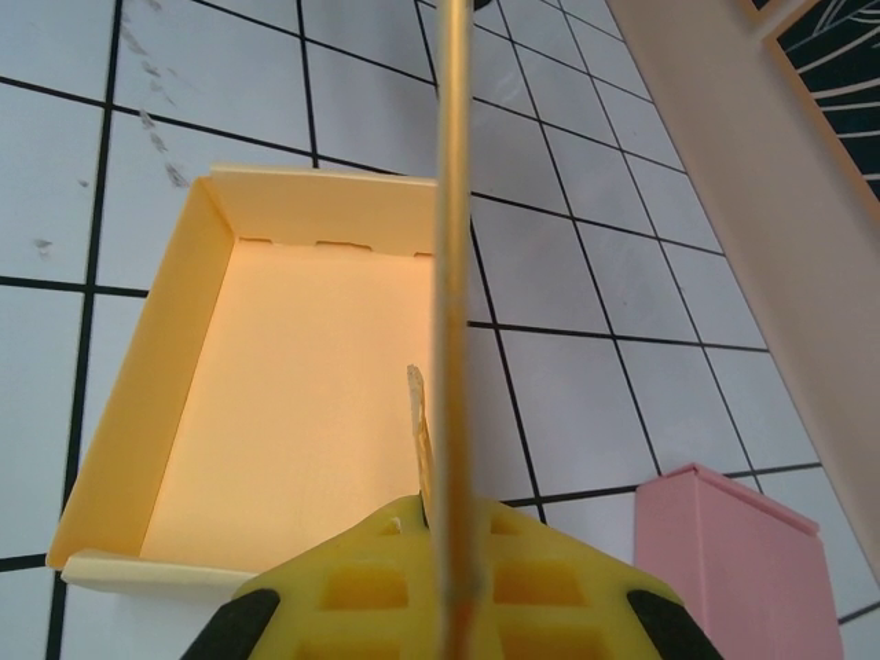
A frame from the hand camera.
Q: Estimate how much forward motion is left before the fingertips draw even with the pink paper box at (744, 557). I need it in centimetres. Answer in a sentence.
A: The pink paper box at (744, 557) lies ahead of the gripper tips, along the gripper axis, by 12.6 cm.
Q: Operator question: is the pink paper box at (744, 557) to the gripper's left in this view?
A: No
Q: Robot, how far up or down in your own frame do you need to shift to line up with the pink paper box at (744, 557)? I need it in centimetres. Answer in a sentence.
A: In the gripper's frame, the pink paper box at (744, 557) sits relative to its pointing line, up or down, at 14.9 cm down.
